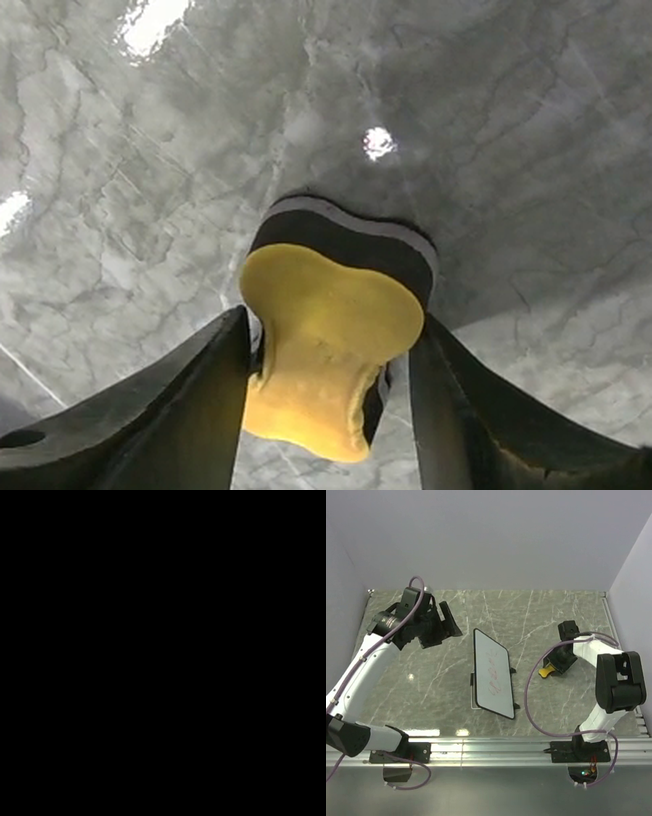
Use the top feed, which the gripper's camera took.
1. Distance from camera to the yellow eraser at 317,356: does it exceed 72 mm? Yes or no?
yes
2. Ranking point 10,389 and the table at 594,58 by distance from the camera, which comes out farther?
point 10,389
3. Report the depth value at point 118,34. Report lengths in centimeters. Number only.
11.6
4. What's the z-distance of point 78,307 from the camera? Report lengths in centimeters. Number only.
18.0
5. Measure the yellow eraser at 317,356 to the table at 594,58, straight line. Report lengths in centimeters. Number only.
7.9
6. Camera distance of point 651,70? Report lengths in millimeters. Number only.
95
